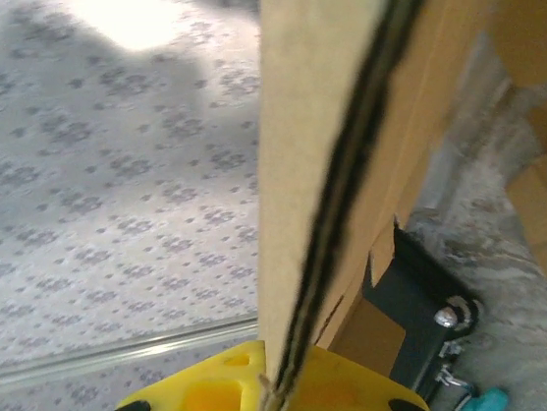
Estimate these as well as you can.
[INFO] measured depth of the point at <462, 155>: 45 centimeters
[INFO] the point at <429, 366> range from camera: 45 centimeters
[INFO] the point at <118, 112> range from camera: 43 centimeters
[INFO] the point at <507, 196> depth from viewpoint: 40 centimeters
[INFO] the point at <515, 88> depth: 38 centimeters
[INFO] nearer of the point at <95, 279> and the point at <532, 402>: the point at <532, 402>
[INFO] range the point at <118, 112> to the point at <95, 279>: 32 centimeters
